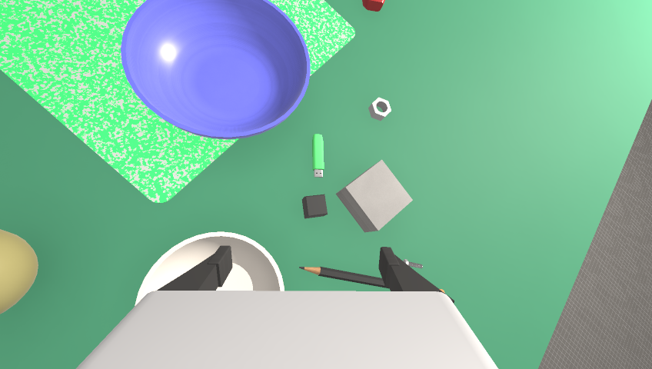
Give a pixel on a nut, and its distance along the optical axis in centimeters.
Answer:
[382,106], 27.4 centimeters

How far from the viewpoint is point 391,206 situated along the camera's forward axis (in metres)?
0.222

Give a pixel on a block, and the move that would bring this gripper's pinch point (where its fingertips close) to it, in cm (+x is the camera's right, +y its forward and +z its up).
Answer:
(374, 197), offset (5.4, 5.8, 3.4)

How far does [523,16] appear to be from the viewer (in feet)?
1.234

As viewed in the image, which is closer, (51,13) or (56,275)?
(56,275)

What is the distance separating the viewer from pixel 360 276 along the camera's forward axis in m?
0.225

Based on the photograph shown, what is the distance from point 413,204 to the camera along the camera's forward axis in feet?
0.859

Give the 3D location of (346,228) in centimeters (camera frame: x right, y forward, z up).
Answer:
(1.9, 23.8, -4.1)

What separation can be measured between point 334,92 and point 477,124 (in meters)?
0.178

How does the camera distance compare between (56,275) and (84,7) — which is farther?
(84,7)

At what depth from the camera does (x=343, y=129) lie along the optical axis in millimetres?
261

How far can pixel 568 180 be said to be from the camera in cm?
32.5

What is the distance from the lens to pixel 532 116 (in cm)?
33.4

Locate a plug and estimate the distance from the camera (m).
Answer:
[317, 155], 0.239 m

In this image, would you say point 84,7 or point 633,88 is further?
point 633,88

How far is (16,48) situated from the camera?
20.3 cm

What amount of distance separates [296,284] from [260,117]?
0.149 metres

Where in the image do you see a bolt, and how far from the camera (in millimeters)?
(413, 264), 242 millimeters

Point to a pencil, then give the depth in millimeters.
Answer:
(347, 276), 222 millimeters

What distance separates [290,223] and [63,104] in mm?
202

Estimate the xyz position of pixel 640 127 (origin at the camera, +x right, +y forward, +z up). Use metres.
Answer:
(1.980, 1.622, 0.355)

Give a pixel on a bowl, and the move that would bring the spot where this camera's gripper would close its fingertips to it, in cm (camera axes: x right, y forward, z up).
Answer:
(216, 64), offset (-8.8, 7.5, 15.6)

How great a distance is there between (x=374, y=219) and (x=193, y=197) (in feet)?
0.494
